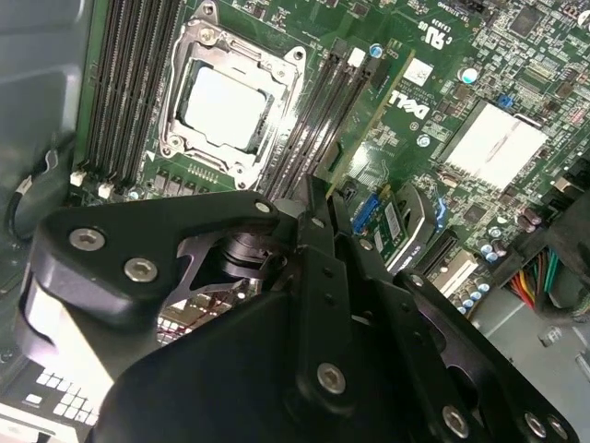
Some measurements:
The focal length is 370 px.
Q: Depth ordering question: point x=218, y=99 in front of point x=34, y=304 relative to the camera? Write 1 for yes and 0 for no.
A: 0
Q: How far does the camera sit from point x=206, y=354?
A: ~6.4 centimetres.
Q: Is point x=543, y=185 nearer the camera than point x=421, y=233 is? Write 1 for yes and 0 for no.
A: 0
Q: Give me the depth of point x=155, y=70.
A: ~22.2 centimetres.
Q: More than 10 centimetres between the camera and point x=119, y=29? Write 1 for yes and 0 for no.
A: 1
